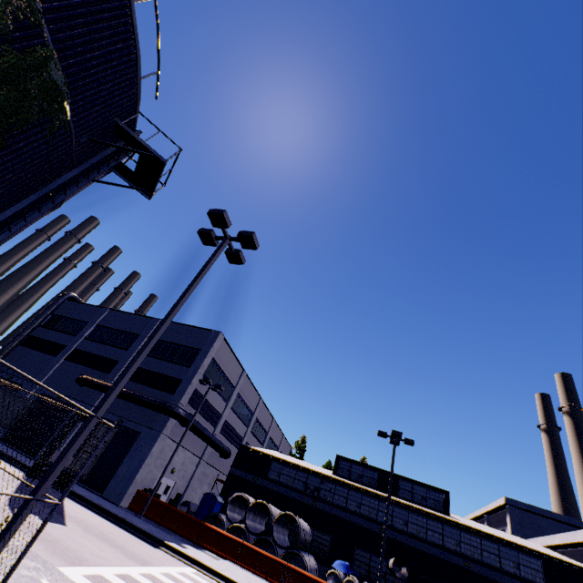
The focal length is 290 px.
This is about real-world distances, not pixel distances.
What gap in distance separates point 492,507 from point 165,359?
5093 centimetres

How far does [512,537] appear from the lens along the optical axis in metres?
26.4

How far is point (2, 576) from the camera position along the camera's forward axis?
6035mm

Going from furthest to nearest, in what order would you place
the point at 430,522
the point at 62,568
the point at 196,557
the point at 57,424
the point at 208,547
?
the point at 57,424 > the point at 430,522 > the point at 208,547 > the point at 196,557 > the point at 62,568

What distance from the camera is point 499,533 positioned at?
87.8ft

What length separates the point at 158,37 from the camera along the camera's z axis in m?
9.80

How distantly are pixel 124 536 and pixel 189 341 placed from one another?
17.2 metres

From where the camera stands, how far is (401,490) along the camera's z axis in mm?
28453

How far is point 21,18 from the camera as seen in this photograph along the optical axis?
614 centimetres

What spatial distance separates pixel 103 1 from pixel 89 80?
1.91m

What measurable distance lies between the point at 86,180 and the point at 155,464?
2244 cm

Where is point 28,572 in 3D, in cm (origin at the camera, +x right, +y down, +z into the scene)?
(-598, 639, 663)

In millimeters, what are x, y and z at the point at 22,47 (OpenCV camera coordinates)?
(-5955, -5391, 6449)

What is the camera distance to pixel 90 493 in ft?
64.2

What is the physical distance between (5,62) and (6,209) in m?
3.95

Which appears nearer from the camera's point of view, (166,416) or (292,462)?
(166,416)

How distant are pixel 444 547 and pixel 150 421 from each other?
2570cm

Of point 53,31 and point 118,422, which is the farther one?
point 118,422

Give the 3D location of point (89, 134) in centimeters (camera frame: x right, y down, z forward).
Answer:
(-653, -509, 944)

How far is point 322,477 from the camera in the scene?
2762 cm

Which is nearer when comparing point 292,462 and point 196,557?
point 196,557

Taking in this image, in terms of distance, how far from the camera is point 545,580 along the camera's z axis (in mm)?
20906

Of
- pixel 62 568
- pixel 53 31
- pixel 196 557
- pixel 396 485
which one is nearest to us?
pixel 53 31
